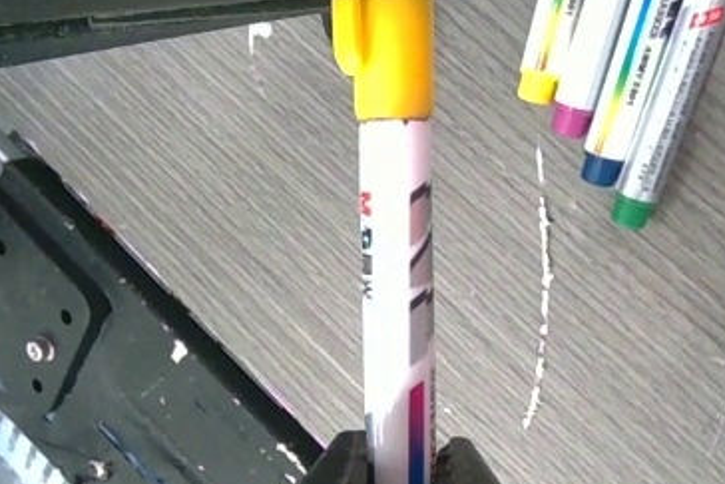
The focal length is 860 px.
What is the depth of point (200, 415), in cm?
31.9
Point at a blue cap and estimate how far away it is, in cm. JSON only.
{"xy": [600, 170], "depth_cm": 21.0}
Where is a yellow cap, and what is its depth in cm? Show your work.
Position in the image: (383, 18)
Endpoints: (335, 54), (432, 50)
Apparent span = √((432 − 335)² + (54 − 50)²) = 97 px
Real span ≈ 1.3 cm
Distance from the camera = focal length × real span ÷ apparent span = 860 × 1.3 ÷ 97 = 11.5 cm
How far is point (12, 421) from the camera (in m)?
0.38
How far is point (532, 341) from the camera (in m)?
0.24
